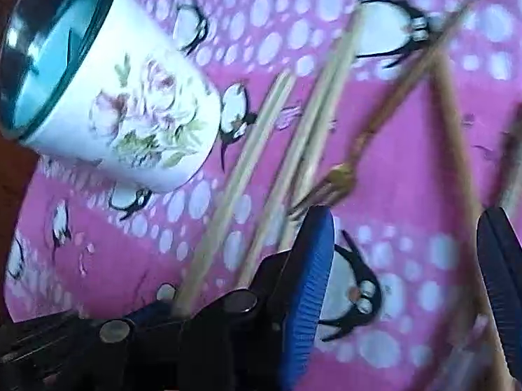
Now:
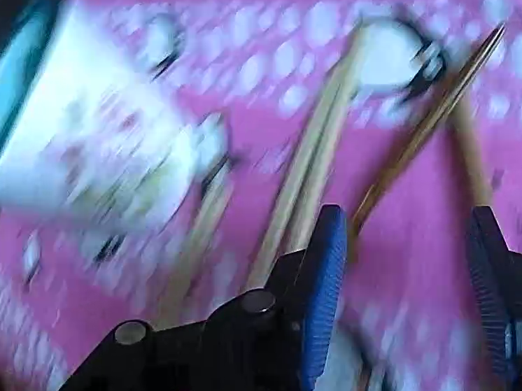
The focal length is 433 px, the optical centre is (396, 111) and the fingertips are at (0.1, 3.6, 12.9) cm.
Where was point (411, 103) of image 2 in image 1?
[401, 63]
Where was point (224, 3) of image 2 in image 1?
out of view
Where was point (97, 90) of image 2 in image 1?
[140, 55]
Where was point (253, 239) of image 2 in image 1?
[267, 182]
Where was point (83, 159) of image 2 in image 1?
[127, 109]
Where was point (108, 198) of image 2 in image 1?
[147, 143]
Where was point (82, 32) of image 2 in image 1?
[130, 6]
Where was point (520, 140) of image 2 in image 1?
[488, 89]
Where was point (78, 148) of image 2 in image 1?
[123, 100]
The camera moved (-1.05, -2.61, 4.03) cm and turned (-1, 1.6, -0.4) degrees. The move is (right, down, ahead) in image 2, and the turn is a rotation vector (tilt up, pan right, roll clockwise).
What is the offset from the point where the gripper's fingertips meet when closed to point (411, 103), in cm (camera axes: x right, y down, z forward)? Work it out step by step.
Match in image 1: (401, 63)
Lens distortion: small
With the camera's turn undone = (401, 63) rotated by (1, -1.6, 0.4) degrees = (389, 55)
Shift in y = 55 - 103 = -48 px
Pixels from centre = 55 - 111 = -56 px
Depth = (focal length × move down - pixels from centre × move ahead) / shift = (433 × (-2.61) - (-56) × 4.03) / (-48) = (-1130.13 - (-225.68)) / (-48) = -904.45 / (-48) = 18.8 cm
Right of the camera = (x - centre x) × depth / focal length = (411 - 396) × 18.8 / 433 = 0.7 cm
Down from the camera = (y - centre y) × depth / focal length = (103 - 111) × 18.8 / 433 = -0.3 cm
Offset = (right, down, depth) - fingertips = (0.7, -0.3, 18.8) - (0.1, 3.6, 12.9) = (0.6, -3.9, 5.9) cm
Is that point where the fingertips would close? no
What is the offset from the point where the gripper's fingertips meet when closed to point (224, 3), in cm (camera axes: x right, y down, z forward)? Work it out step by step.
Match in image 1: out of view, so can't triangulate
Depth by eye ≈ 26.3 cm
Right of the camera ≈ -11.3 cm
Down from the camera ≈ -7.1 cm
Offset = (right, down, depth) - fingertips = (-11.3, -7.1, 26.3) - (0.1, 3.6, 12.9) = (-11.4, -10.7, 13.4) cm
Is that point where the fingertips would close? no
